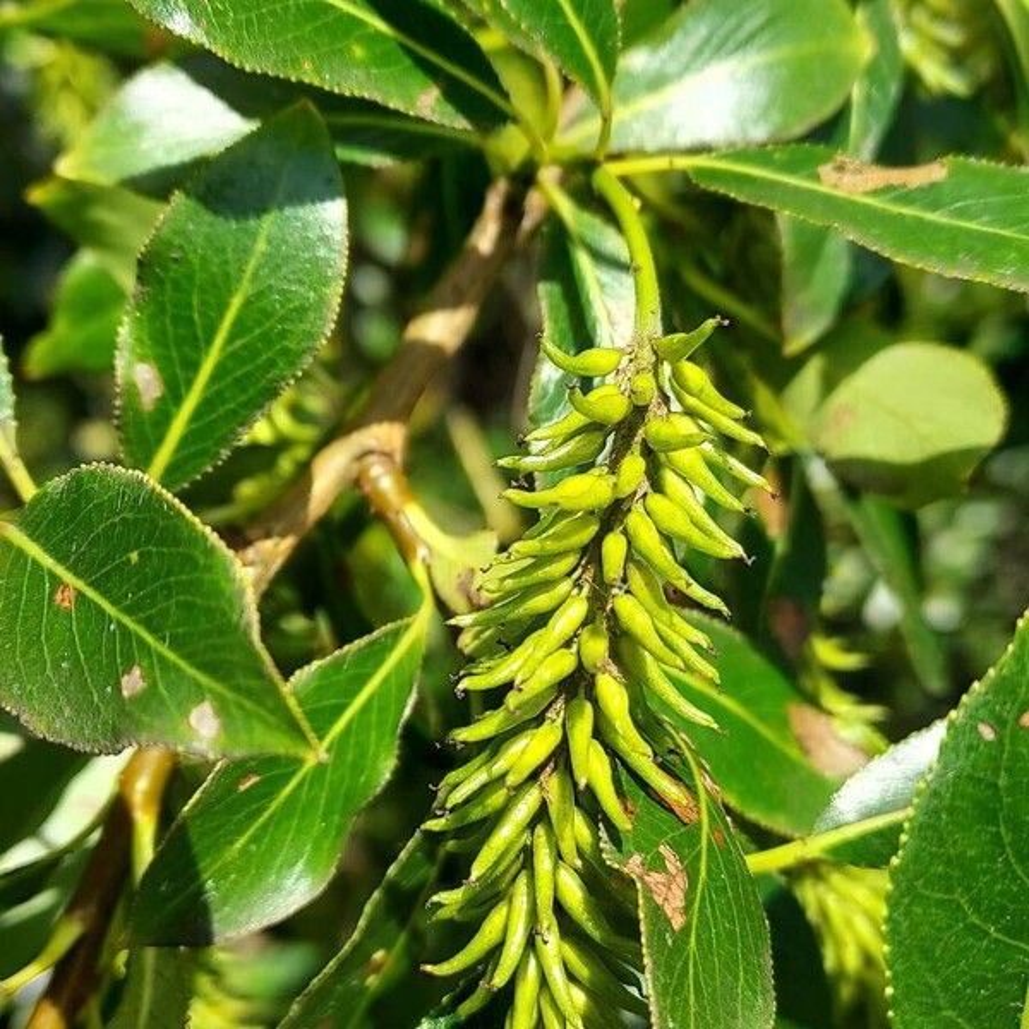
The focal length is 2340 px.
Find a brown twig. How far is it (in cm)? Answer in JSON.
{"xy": [398, 381], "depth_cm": 17.4}
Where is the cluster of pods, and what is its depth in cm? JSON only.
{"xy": [583, 679], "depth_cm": 13.7}
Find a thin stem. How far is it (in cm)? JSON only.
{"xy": [637, 251], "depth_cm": 15.1}
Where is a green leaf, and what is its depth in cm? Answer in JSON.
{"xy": [232, 295], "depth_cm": 15.8}
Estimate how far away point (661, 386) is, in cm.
13.6
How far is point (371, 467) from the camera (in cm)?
16.9
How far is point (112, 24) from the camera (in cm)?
19.0
